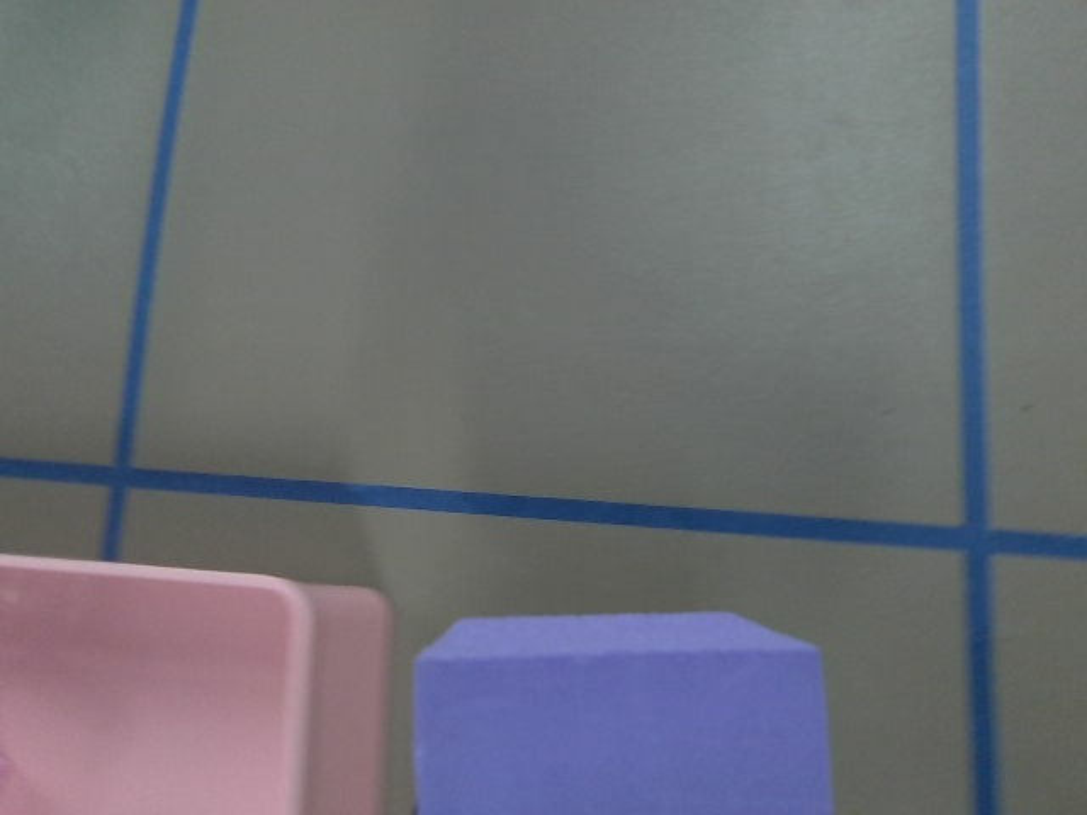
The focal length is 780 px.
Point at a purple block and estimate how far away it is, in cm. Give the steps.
Location: (624, 713)
Opposite edges: (416, 713), (824, 713)
Size in the image = 824 - 416 = 408 px
Actual size ≈ 6.9 cm
Depth = focal length · actual size / size in the image = 780 · 6.9 / 408 = 13.2 cm
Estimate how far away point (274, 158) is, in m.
0.411
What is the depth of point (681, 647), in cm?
13.8
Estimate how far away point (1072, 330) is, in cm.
33.1
